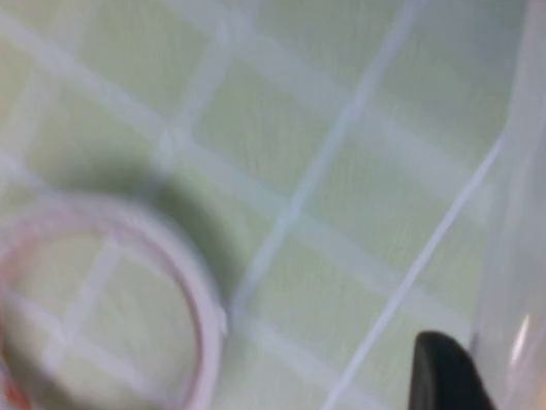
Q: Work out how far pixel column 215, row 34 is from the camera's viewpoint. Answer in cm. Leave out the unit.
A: 24.2
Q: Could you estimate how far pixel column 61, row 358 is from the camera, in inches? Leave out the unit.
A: 9.9
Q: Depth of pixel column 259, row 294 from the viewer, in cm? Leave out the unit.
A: 24.9
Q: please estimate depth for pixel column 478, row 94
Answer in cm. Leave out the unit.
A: 24.1
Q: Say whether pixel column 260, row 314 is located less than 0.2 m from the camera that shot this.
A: no
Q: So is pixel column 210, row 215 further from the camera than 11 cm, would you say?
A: yes
